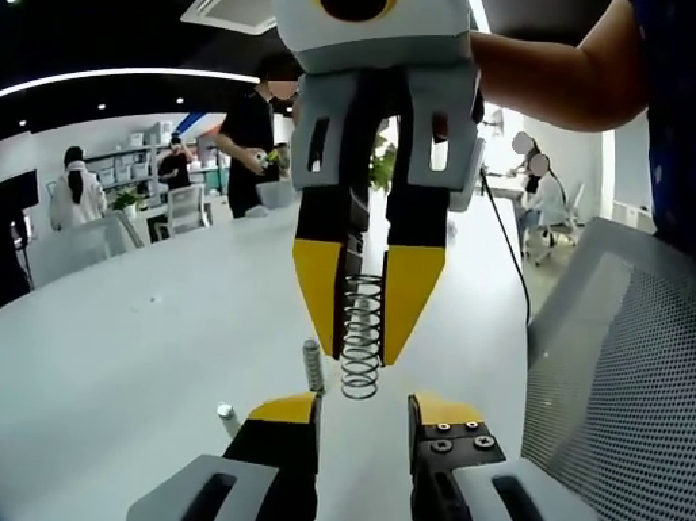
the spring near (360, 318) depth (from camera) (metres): 0.112
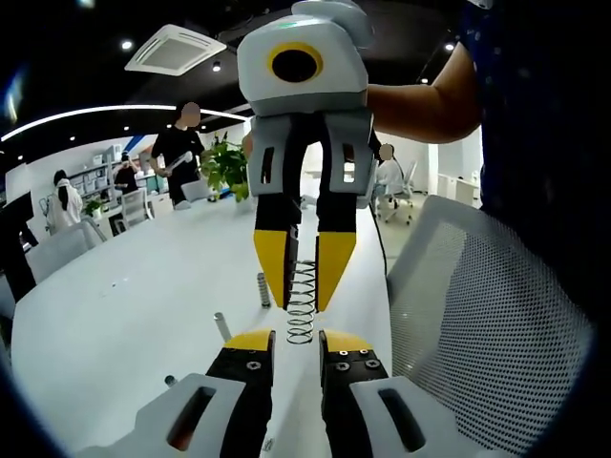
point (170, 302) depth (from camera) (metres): 0.298
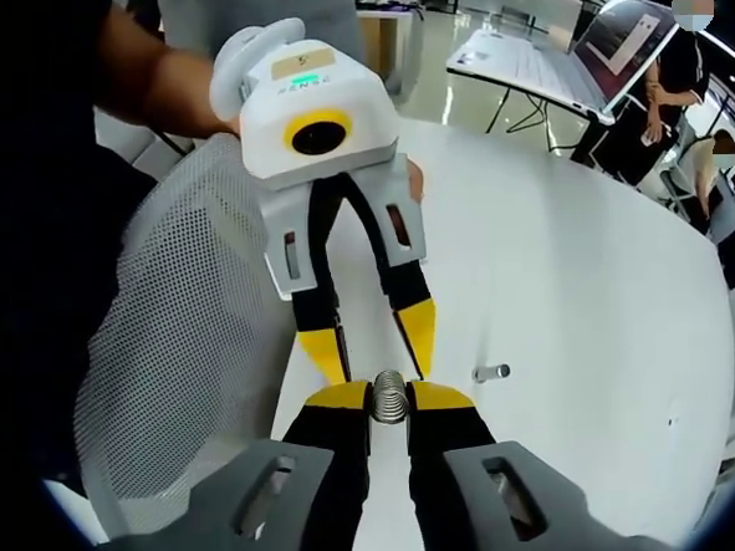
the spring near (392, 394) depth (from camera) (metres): 0.105
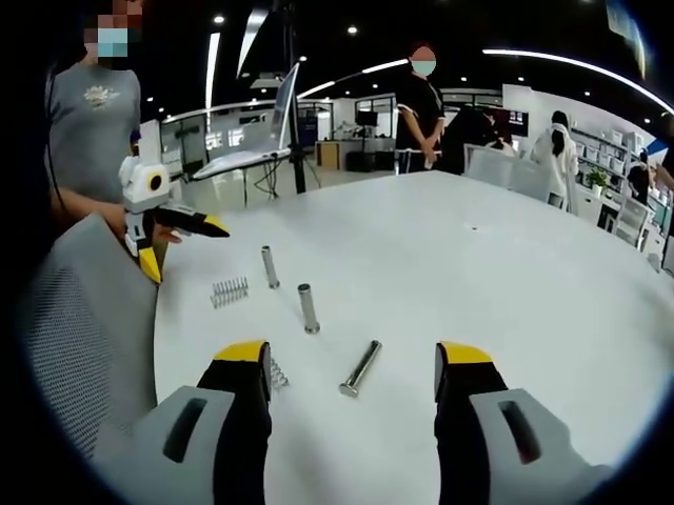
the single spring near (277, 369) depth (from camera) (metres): 0.176
